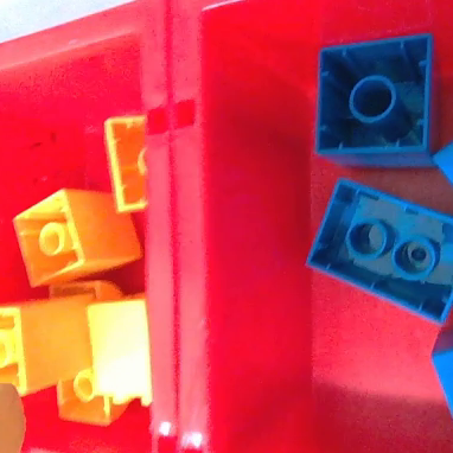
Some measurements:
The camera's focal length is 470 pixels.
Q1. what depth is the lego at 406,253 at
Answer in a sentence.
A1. The range from the camera to the lego at 406,253 is 0.150 m.

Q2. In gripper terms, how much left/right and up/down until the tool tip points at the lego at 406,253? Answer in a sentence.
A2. The end effector points straight at the lego at 406,253 after shifting 0.049 m right and 0.001 m up.

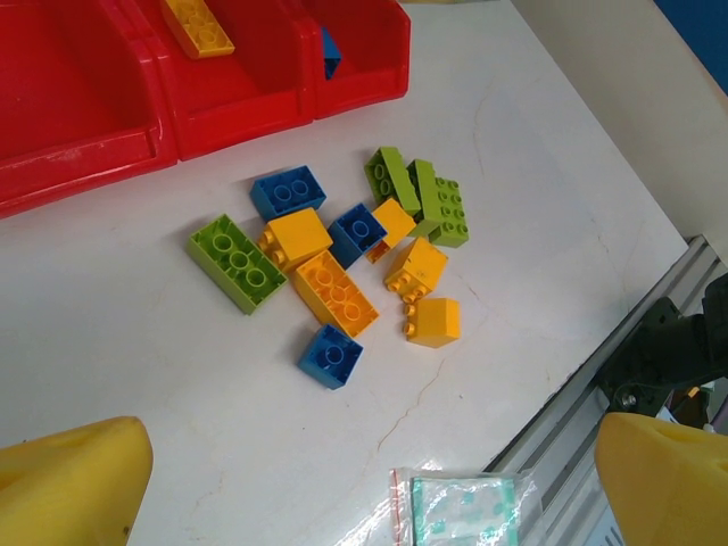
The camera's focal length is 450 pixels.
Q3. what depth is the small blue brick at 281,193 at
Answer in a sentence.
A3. The range from the camera to the small blue brick at 281,193 is 0.341 m.

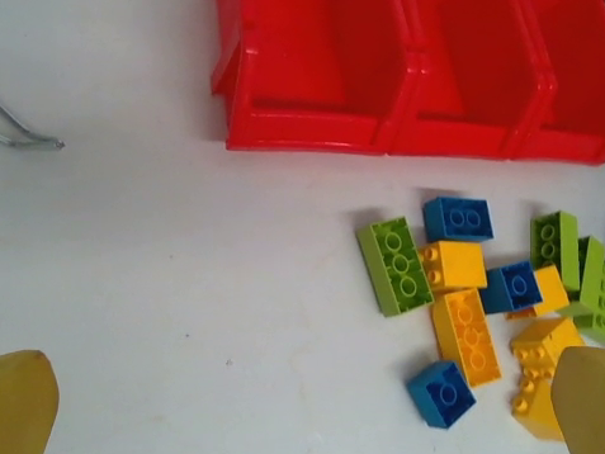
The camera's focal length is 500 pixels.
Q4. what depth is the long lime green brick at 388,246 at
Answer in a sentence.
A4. The range from the camera to the long lime green brick at 388,246 is 0.359 m.

